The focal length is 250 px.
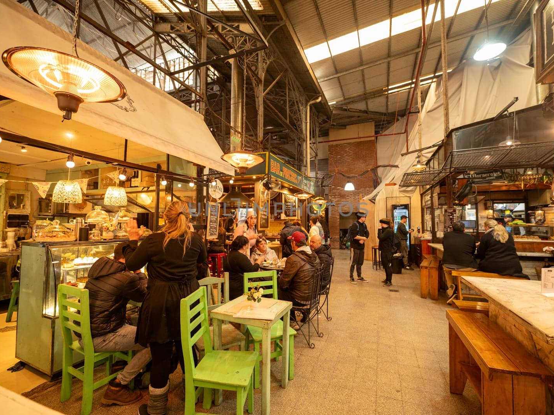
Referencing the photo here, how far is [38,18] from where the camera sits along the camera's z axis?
2723 mm

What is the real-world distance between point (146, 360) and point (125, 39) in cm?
956

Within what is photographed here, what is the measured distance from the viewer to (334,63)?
9.20 meters

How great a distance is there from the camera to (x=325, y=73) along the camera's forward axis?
9815 mm

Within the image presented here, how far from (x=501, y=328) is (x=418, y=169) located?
5158 millimetres

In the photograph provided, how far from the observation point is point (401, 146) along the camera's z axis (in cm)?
1190

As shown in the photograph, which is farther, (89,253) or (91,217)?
(91,217)

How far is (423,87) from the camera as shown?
1134cm

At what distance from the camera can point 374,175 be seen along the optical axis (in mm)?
13579

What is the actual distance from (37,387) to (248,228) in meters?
3.98

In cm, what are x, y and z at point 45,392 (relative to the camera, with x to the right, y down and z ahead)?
(-226, 181, 245)

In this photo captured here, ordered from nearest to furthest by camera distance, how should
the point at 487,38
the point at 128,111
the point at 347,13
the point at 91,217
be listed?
the point at 128,111 → the point at 91,217 → the point at 487,38 → the point at 347,13

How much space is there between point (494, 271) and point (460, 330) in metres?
3.20

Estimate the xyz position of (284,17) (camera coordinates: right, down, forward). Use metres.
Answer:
(0.19, -5.08, 6.73)

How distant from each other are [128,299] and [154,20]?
6.82m

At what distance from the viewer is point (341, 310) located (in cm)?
478

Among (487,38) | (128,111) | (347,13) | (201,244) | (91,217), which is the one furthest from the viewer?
(347,13)

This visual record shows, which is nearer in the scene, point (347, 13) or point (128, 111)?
point (128, 111)

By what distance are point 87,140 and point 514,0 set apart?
11122mm

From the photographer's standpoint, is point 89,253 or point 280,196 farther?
point 280,196

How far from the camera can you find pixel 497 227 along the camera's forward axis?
4.34 meters

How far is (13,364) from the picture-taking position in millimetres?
2901

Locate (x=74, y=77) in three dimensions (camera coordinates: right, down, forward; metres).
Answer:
(-1.24, -0.80, 1.54)
